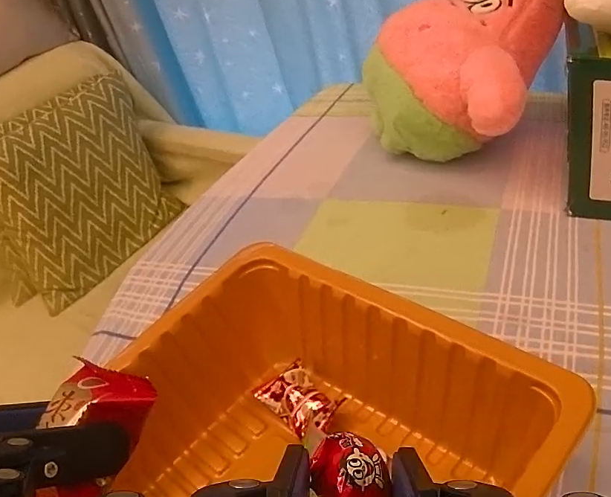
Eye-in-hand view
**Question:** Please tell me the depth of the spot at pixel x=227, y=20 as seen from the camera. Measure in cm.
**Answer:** From the viewpoint of this photo, the spot at pixel x=227, y=20 is 110.8 cm away.

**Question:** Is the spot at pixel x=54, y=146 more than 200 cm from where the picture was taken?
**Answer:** No

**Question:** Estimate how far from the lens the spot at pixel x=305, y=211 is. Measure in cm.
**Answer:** The distance between the lens and the spot at pixel x=305, y=211 is 47.1 cm.

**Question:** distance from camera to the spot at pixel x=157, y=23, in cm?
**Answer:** In this image, the depth of the spot at pixel x=157, y=23 is roughly 123.2 cm.

